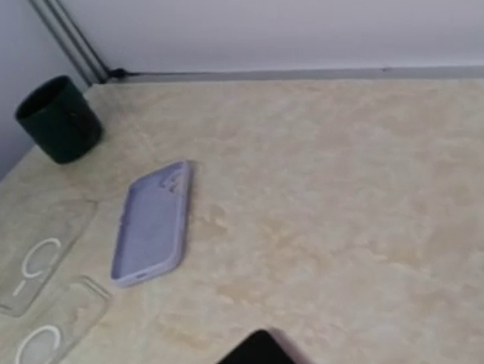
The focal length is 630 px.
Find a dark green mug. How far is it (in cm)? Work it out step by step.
Position in the image: (56, 114)
Edge pixels: (34, 141), (86, 101)
Apparent size = sqrt((86 - 34)^2 + (141 - 101)^2) = 66 px
Real size: about 8.4 cm
Distance = focal length * real size / apparent size = 630 * 8.4 / 66 = 80.2 cm
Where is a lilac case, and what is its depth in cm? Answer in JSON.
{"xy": [152, 235], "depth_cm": 60.0}
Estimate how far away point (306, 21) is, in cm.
69.7
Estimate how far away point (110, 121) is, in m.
0.835
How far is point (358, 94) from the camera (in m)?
0.646
